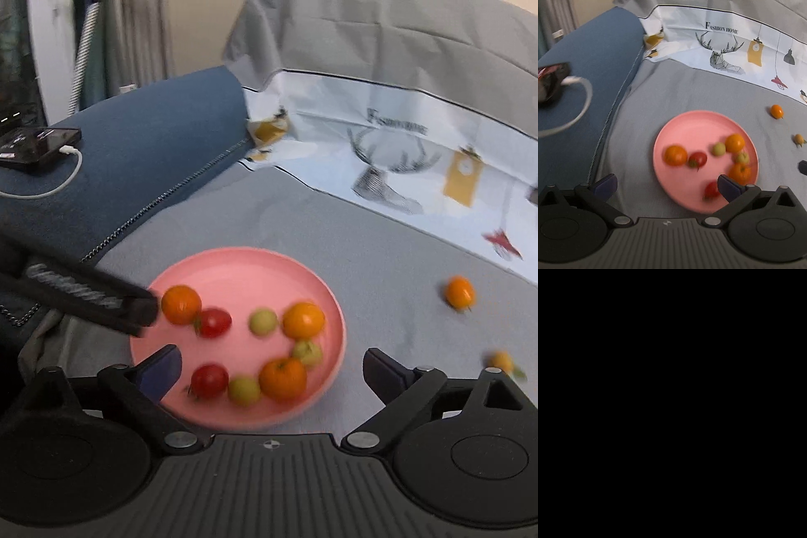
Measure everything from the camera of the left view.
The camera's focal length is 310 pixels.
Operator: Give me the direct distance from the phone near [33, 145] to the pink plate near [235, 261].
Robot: Approximately 0.276 m
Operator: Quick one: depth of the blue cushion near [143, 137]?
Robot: Approximately 0.355 m
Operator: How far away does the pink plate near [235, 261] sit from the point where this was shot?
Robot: Approximately 0.345 m
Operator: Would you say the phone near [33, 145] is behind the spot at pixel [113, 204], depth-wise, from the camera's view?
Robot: No
